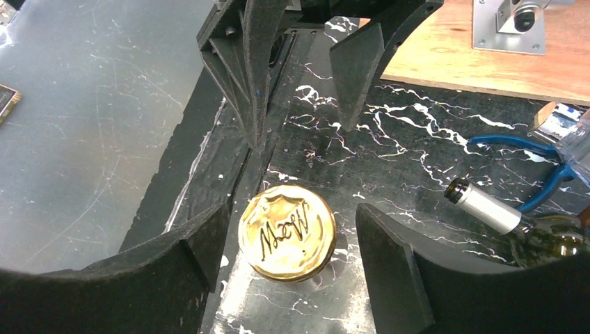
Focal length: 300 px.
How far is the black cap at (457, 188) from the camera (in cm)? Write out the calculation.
Actual size ≈ 2.7 cm
Edges: (449, 199), (464, 179)
Size in the image = √((464 − 449)² + (199 − 179)²) = 25 px
Distance = focal length × actual size / size in the image = 300 × 2.7 / 25 = 32.4 cm
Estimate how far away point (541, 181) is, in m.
0.398
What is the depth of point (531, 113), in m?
0.425
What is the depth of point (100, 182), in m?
0.439
